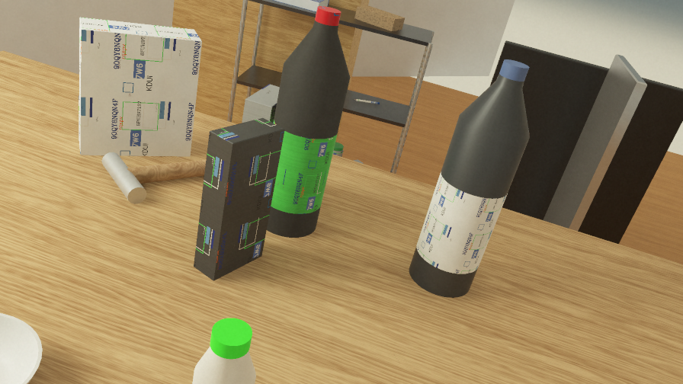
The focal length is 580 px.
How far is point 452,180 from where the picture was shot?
719mm

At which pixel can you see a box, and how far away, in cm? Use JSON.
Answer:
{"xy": [136, 88], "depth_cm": 88.4}

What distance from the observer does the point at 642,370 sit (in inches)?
28.85

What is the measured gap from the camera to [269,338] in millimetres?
641

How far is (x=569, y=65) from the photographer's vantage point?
7.628ft

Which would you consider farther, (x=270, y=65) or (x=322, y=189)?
(x=270, y=65)

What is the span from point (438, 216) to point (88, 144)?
0.546 meters

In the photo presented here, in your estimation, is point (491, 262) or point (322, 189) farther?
point (491, 262)

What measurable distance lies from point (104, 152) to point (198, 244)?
31.6 cm

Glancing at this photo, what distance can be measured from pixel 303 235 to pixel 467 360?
0.288 meters

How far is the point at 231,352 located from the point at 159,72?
0.582 m

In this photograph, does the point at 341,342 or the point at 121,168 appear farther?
the point at 121,168

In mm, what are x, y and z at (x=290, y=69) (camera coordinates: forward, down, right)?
(730, -153, -64)

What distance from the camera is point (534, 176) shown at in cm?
254.3

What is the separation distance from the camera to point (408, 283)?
0.790 metres

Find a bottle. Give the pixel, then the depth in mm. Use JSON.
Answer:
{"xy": [472, 186], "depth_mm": 705}

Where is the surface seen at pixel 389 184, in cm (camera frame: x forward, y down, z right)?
(104.9, -1.4, 8.6)

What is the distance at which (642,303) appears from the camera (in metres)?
0.874

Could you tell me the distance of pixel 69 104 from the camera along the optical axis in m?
1.056
